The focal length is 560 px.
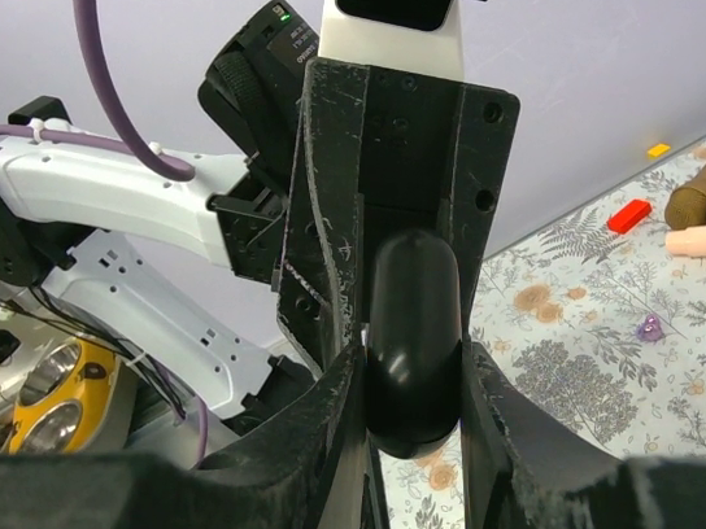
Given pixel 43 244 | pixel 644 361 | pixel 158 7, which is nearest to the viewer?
pixel 43 244

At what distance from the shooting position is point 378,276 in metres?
0.153

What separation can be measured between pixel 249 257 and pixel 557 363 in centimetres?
35.1

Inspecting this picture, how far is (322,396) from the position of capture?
103mm

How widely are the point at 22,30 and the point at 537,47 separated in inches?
23.77

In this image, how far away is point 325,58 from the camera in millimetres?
196

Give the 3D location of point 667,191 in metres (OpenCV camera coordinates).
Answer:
(0.392, -0.092, 0.661)

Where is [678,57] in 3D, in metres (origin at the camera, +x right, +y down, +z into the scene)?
(0.449, -0.287, 0.736)

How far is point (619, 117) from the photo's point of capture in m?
0.771

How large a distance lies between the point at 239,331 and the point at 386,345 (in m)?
0.779

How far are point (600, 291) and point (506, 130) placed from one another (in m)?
0.458

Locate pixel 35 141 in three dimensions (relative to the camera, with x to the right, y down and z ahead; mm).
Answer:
(-216, -84, 414)

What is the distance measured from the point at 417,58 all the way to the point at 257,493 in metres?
0.197

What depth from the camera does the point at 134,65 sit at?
0.692 m

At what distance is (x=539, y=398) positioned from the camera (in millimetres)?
527

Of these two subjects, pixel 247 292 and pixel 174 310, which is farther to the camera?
pixel 247 292

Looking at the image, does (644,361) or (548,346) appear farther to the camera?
(548,346)

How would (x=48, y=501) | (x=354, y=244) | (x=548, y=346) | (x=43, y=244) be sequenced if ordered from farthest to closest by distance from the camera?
(x=548, y=346) → (x=43, y=244) → (x=354, y=244) → (x=48, y=501)

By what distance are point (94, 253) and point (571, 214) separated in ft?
1.866

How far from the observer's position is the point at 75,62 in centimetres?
68.7

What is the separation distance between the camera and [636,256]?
60.4cm

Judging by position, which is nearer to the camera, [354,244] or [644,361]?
[354,244]

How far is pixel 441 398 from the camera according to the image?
0.128m
